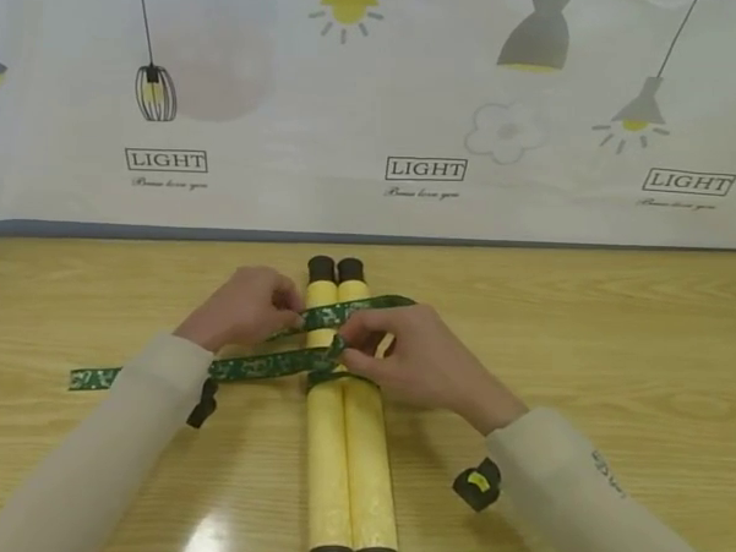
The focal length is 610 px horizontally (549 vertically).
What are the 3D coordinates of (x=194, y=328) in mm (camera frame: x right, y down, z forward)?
(-145, 49, 507)

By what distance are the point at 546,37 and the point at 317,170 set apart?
279mm

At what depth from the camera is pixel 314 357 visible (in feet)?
1.869

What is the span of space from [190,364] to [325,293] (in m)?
0.230

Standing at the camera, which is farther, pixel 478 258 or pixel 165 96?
pixel 478 258

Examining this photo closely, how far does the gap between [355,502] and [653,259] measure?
504 mm

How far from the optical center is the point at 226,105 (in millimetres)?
626

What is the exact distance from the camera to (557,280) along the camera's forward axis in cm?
75.4

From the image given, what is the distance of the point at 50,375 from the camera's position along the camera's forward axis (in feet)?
1.992

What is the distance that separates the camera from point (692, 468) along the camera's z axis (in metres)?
0.600

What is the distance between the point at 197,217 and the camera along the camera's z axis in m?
0.732

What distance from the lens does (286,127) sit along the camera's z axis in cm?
65.4

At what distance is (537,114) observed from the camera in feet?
2.181

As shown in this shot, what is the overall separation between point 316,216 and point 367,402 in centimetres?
27.0

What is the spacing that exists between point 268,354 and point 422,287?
19.8 cm

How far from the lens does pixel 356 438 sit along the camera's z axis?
55.6 cm

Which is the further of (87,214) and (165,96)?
(87,214)

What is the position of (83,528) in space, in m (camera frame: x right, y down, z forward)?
(-0.179, 0.177, 0.386)

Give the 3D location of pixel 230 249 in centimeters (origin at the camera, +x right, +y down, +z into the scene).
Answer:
(-17.1, -3.6, 75.2)

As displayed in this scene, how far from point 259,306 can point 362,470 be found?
6.87 inches

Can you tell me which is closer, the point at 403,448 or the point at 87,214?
the point at 403,448
